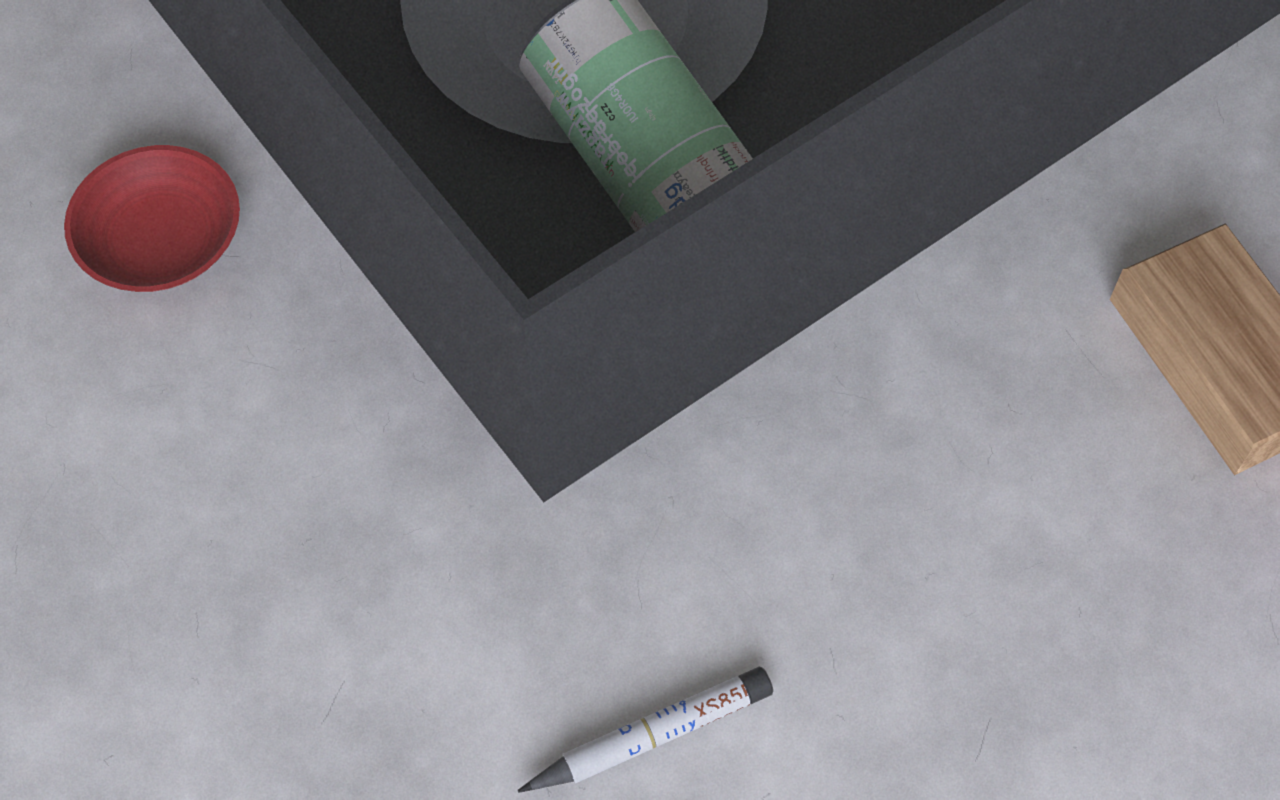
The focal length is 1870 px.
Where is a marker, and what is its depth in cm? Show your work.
Position in the image: (655, 730)
Opposite edges: (518, 790), (769, 679)
Size in pixels = sqrt((769 - 518)^2 + (790 - 679)^2) = 274 px
Physical size ≈ 11.9 cm
Distance from the camera = focal length * physical size / size in pixels = 1870 * 11.9 / 274 = 81.2 cm
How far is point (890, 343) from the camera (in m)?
0.907
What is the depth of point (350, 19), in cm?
99.5
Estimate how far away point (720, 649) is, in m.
0.835
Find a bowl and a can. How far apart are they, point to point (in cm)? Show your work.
Bowl: at (151, 218), depth ≈ 93.5 cm
Can: at (629, 106), depth ≈ 87.1 cm
Offset in the image plane ≈ 24.4 cm
Depth offset = 93.5 - 87.1 = 6.4 cm
Distance = sqrt(offset in the image plane^2 + depth offset^2) = sqrt(24.4^2 + 6.4^2) = 25.2 cm
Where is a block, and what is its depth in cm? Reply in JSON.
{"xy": [1212, 339], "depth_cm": 87.3}
